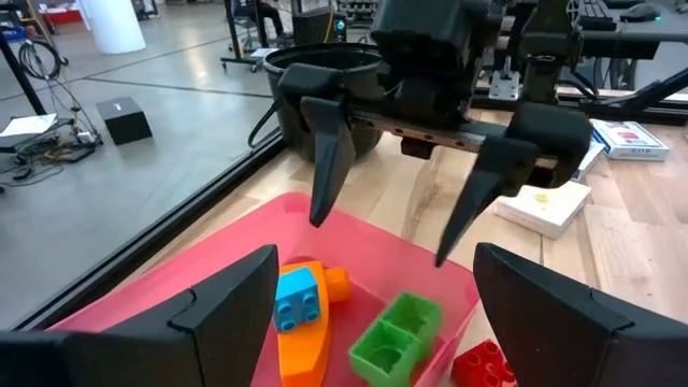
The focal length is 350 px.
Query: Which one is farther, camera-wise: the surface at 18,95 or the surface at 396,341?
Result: the surface at 18,95
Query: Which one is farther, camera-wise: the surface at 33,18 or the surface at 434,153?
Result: the surface at 33,18
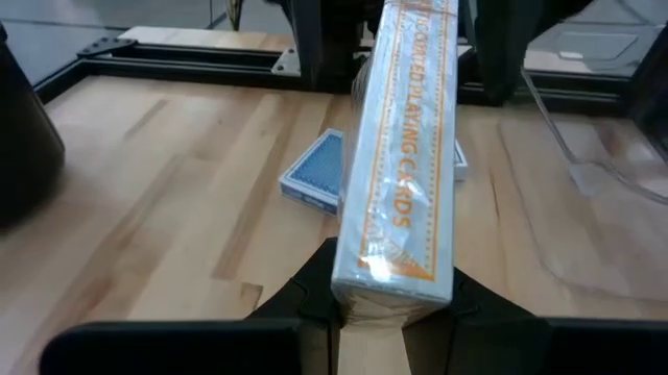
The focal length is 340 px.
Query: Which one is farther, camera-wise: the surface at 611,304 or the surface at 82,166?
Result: the surface at 82,166
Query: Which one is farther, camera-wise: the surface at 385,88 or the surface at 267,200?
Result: the surface at 267,200
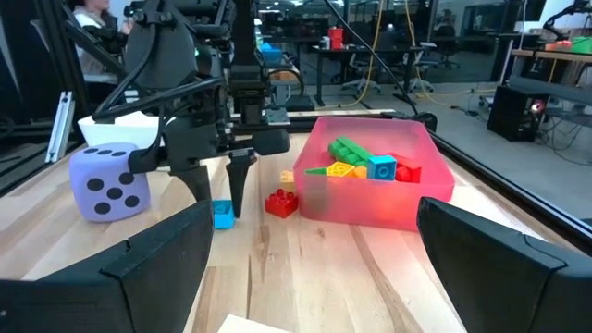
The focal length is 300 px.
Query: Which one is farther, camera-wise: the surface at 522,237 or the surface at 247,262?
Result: the surface at 247,262
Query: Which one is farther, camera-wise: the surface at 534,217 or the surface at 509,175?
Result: the surface at 509,175
